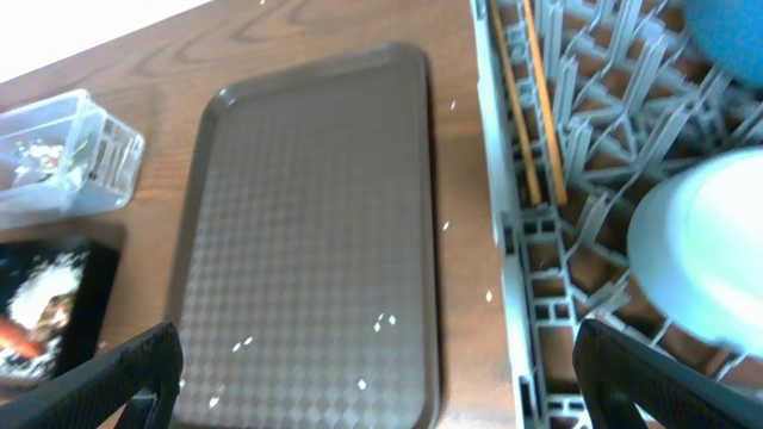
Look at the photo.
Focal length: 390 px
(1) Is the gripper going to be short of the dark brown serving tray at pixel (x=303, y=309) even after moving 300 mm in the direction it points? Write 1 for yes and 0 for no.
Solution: 0
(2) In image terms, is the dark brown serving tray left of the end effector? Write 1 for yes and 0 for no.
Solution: 1
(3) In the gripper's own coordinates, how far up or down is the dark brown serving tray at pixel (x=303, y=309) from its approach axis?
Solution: down 170 mm
